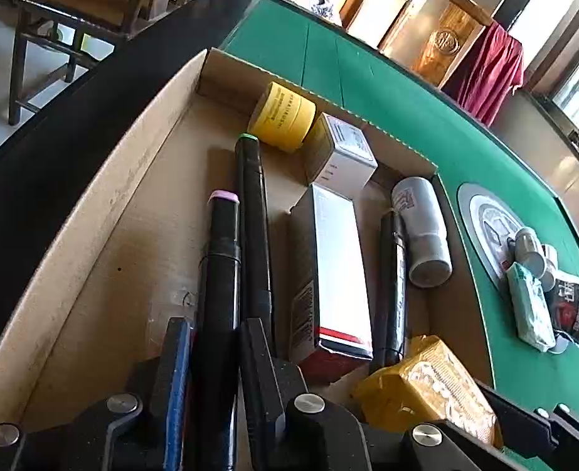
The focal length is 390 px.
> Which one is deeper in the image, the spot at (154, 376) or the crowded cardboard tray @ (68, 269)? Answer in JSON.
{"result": "crowded cardboard tray @ (68, 269)"}
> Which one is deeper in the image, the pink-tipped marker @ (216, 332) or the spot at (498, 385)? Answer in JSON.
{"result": "spot at (498, 385)"}
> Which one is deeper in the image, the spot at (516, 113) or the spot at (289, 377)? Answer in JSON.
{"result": "spot at (516, 113)"}
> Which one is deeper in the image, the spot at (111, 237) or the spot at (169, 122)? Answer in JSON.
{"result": "spot at (169, 122)"}
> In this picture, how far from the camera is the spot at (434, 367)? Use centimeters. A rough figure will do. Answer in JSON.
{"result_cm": 14}
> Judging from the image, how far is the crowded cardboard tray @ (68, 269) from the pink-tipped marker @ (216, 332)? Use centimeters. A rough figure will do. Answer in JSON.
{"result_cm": 6}
